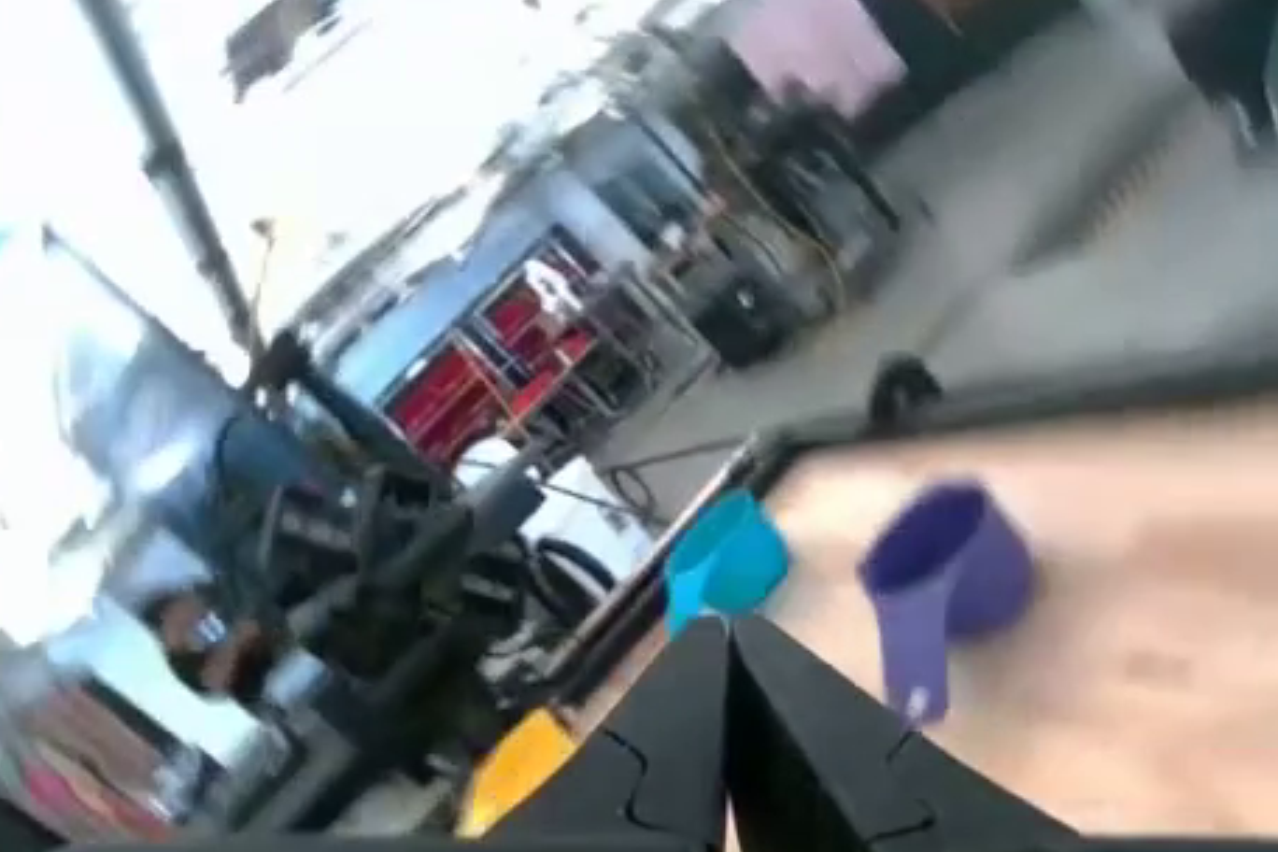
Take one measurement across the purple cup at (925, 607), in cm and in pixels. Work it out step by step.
True span ≈ 8.9 cm
Opposite edges: (883, 662), (1000, 511)
Span in pixels = √((1000 − 883)² + (662 − 511)²) = 191 px
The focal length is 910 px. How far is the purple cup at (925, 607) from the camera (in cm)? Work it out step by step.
Distance = focal length × true span / span in pixels = 910 × 8.9 / 191 = 42.4 cm
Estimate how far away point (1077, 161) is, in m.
3.503
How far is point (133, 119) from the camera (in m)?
3.083
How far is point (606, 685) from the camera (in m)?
0.769
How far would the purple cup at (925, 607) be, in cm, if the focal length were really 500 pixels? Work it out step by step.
Distance = focal length × true span / span in pixels = 500 × 8.9 / 191 = 23.3 cm
